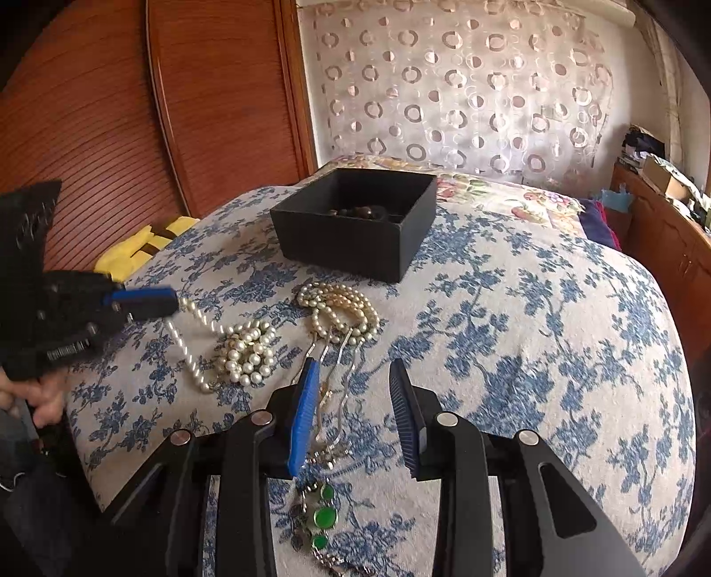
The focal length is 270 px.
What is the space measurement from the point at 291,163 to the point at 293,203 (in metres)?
1.214

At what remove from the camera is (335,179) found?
313 millimetres

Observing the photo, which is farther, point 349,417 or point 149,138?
point 149,138

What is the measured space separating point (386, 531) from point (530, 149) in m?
2.192

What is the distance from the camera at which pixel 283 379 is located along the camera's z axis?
0.566 ft

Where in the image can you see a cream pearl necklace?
(342,310)

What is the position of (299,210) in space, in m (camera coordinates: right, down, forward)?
(-0.057, -0.093, 0.272)

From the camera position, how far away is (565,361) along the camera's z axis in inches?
5.89

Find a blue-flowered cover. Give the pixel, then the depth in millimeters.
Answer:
(533, 333), 173 millimeters

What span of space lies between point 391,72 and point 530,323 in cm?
215.5

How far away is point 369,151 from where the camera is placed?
2.034m

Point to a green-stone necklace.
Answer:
(324, 515)

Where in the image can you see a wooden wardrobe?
(133, 111)

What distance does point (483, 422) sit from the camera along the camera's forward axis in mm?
134

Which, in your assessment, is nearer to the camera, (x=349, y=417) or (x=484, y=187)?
(x=349, y=417)

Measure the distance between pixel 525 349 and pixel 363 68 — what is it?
227.3cm

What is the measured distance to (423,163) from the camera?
1.922 meters

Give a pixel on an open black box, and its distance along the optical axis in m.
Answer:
(347,248), 0.225 m

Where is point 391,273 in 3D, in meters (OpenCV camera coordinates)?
(0.031, -0.021, 0.222)

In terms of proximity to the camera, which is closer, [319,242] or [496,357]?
[496,357]

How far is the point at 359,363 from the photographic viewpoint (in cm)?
17.7

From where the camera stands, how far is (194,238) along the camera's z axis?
355mm
